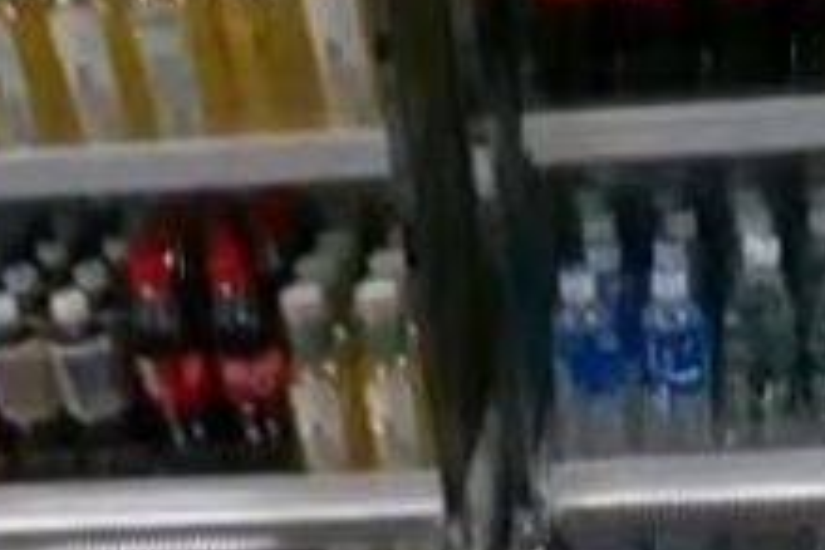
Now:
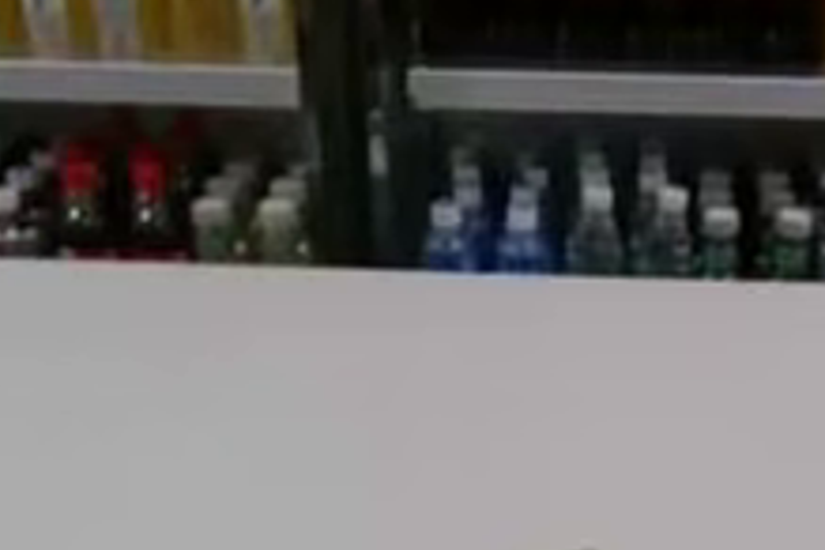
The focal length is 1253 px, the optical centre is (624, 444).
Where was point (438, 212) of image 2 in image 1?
[568, 283]
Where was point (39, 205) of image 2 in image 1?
[111, 306]
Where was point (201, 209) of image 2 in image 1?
[291, 299]
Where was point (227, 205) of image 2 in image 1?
[321, 291]
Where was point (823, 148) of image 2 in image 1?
out of view
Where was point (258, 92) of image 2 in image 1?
[341, 161]
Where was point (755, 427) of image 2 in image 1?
out of view
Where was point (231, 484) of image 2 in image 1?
out of view
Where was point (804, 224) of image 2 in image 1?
out of view
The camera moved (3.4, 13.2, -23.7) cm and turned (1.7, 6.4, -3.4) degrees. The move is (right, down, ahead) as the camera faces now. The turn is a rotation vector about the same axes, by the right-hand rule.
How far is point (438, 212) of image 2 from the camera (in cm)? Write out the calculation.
Same point in image 1: (568, 283)
Lens distortion: small
Corrected for the turn = (568, 283) rotated by (-1.7, -6.4, 3.4) degrees = (436, 312)
Shift in y = 312 - 212 = 100 px
Pixels from centre = 312 - 444 = -132 px
Depth = (focal length * move down - pixels from centre * move ahead) / shift = (1253 * 13.2 - (-132) * (-23.7)) / 100 = (16539.6 - 3128.4) / 100 = 13411.2 / 100 = 134.1 cm
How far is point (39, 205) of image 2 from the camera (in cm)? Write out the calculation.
Same point in image 1: (111, 306)
Lens distortion: small
Corrected for the turn = (111, 306) rotated by (-1.7, -6.4, 3.4) degrees = (-50, 301)
Shift in y = 301 - 205 = 96 px
Pixels from centre = 301 - 444 = -143 px
Depth = (focal length * move down - pixels from centre * move ahead) / shift = (1253 * 13.2 - (-143) * (-23.7)) / 96 = (16539.6 - 3389.1) / 96 = 13150.5 / 96 = 137.0 cm
